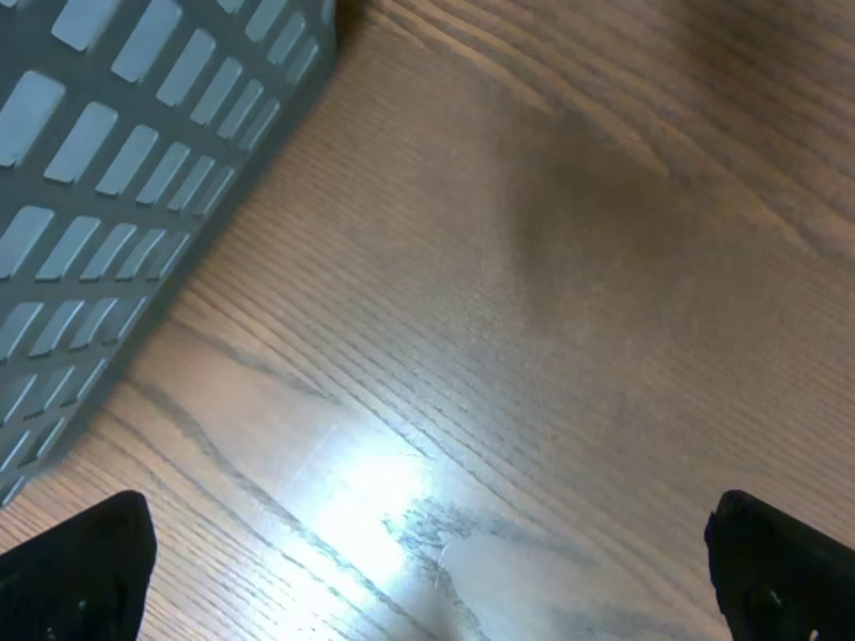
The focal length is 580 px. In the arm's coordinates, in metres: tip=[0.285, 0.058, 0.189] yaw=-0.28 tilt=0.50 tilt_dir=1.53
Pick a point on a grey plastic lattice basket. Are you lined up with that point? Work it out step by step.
Grey plastic lattice basket: at (70, 123)
Spot straight below the gripper: (472, 400)
Error right in the picture ≈ -0.107 m
Error up in the picture ≈ 0.091 m
Picture right, in the arm's axes = (cos(yaw), sin(yaw)) = (cos(-0.28), sin(-0.28)) = (0.961, -0.276)
Picture up, in the arm's axes = (-sin(yaw), cos(yaw)) = (0.276, 0.961)
Move = error right · picture right + error up · picture up = -0.107 · (0.961, -0.276) + 0.091 · (0.276, 0.961) = (-0.078, 0.117) m
New position = tip + move = (0.285, 0.058) + (-0.078, 0.117) = (0.207, 0.175) m
Length of the move = √((-0.078)² + 0.117²) = 0.141 m
Lined up (within 0.02 m)? 0.141 ≥ 0.02, so no
